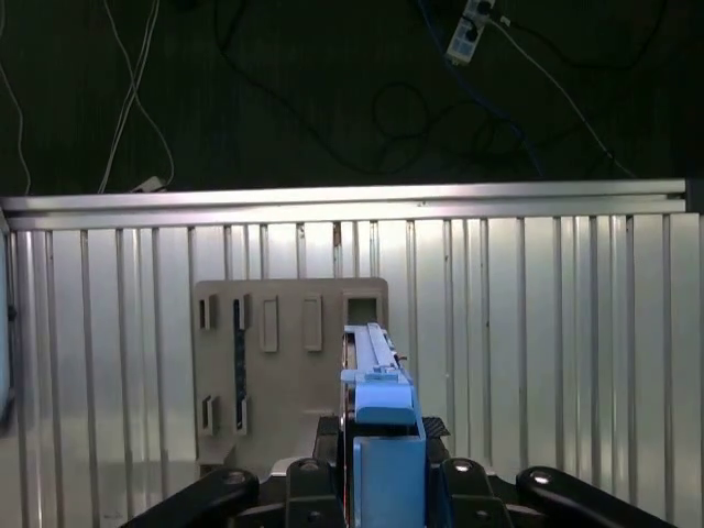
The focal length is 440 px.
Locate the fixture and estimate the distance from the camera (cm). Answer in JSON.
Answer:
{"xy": [288, 369], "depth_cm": 47.0}

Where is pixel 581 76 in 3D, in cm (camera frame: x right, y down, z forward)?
(69.8, -57.9, 130.0)

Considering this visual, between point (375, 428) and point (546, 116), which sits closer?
point (375, 428)

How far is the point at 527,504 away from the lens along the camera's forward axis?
0.354ft

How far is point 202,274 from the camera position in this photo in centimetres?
47.9

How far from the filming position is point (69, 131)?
132.7cm

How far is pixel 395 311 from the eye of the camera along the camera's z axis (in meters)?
0.477

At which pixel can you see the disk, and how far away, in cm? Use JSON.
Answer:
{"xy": [380, 422], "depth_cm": 13.0}

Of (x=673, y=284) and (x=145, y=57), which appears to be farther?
(x=145, y=57)

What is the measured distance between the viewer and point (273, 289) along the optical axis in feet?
1.535

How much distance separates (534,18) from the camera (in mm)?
1295

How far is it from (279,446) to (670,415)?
16.92 inches

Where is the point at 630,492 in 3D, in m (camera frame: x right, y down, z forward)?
(0.311, 0.247, 0.477)

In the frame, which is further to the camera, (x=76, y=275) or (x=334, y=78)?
(x=334, y=78)

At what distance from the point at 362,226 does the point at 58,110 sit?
1318mm

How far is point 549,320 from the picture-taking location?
47.5 centimetres

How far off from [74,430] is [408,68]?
1233 millimetres

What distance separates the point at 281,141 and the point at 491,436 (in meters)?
1.080

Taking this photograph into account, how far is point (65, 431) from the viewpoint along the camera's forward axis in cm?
48.2
